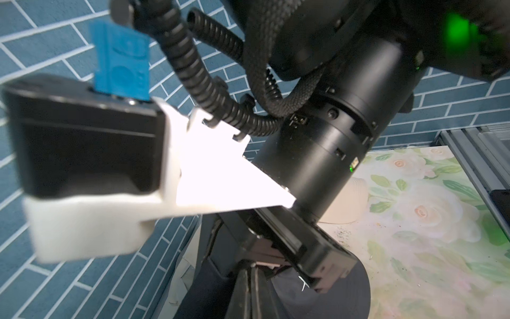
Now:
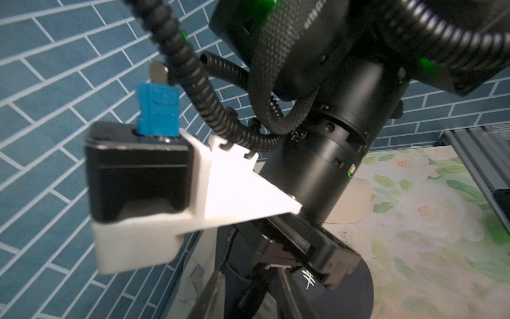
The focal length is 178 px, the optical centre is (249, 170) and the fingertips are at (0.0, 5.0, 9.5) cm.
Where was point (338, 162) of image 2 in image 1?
[340, 153]
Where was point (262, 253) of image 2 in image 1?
[247, 249]
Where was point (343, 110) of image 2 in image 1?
[351, 95]
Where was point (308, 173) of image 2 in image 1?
[306, 163]
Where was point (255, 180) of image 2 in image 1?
[244, 167]
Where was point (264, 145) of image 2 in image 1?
[258, 127]
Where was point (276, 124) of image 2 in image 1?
[273, 103]
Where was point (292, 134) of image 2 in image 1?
[290, 119]
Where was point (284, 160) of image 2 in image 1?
[279, 147]
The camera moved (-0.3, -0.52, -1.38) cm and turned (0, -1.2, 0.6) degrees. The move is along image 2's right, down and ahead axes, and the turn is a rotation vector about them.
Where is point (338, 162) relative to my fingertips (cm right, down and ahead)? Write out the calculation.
Same point in image 1: (340, 153)
Lens distortion: small, but non-square pixels can throw off triangulation
Estimated depth ~ 11.0 cm
Right of the camera = (x - centre x) * depth / focal length = (338 - 249) * 11.0 / 178 = 5.5 cm
Down from the camera = (y - centre y) * depth / focal length = (162 - 170) * 11.0 / 178 = -0.5 cm
From the fingertips = (right, down, depth) - fingertips = (5.5, -0.5, 11.0) - (0.0, 5.0, 9.5) = (5.5, -5.5, 1.5) cm
Between the fingers? no
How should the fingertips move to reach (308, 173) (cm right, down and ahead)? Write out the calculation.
Same point in image 1: (306, 163)
Lens distortion: small, but non-square pixels can throw off triangulation
Estimated depth ~ 10.7 cm
Right of the camera = (x - centre x) * depth / focal length = (308 - 249) * 10.7 / 178 = 3.5 cm
Down from the camera = (y - centre y) * depth / focal length = (173 - 170) * 10.7 / 178 = 0.2 cm
From the fingertips = (right, down, depth) - fingertips = (3.5, 0.2, 10.7) - (0.0, 5.0, 9.5) = (3.5, -4.8, 1.2) cm
Between the fingers? no
